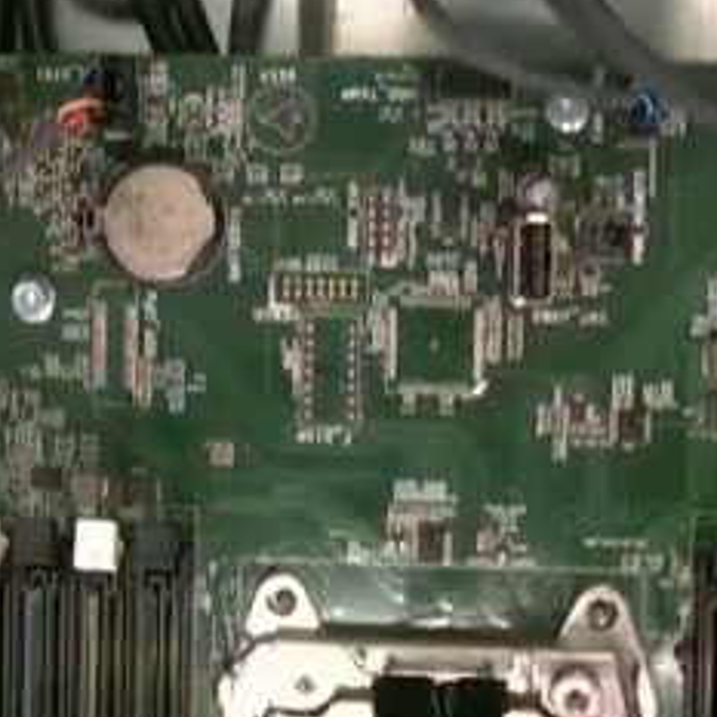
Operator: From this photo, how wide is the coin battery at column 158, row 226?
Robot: 2.0cm.
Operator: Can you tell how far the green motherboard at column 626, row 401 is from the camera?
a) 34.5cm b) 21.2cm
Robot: b)
